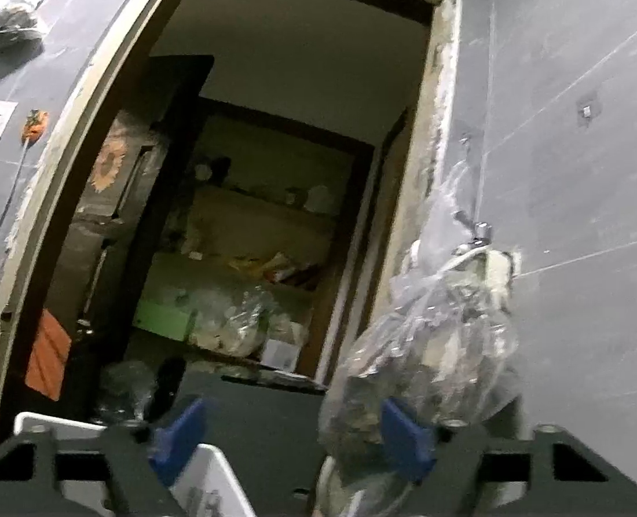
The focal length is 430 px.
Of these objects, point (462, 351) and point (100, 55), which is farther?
point (100, 55)

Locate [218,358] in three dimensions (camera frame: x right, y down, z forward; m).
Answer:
(-0.450, 0.446, 1.873)

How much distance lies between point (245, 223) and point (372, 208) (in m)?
0.603

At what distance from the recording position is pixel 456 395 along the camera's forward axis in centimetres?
42.9

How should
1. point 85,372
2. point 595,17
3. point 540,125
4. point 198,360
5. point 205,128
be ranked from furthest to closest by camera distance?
1. point 205,128
2. point 198,360
3. point 85,372
4. point 540,125
5. point 595,17

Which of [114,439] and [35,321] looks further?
[35,321]

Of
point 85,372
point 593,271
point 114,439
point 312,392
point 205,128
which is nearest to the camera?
point 114,439

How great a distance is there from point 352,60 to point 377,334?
57.02 inches

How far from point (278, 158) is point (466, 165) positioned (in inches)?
58.35

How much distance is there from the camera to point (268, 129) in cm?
218.2

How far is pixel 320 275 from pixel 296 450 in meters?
1.082

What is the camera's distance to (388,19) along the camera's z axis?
53.16 inches

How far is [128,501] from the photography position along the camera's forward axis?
5.6cm

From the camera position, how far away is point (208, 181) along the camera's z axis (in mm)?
2055

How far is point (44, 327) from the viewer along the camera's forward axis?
4.422ft

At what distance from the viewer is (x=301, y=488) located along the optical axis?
1.028 m

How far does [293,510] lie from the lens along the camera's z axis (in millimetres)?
1010

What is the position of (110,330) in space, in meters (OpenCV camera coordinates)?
(-0.775, 0.260, 1.464)

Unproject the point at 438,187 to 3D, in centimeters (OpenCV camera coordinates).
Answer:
(23.4, -14.2, 81.6)

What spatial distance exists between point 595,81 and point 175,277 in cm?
181.5

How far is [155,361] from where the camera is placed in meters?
1.770

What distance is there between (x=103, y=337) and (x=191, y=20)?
1.285 meters
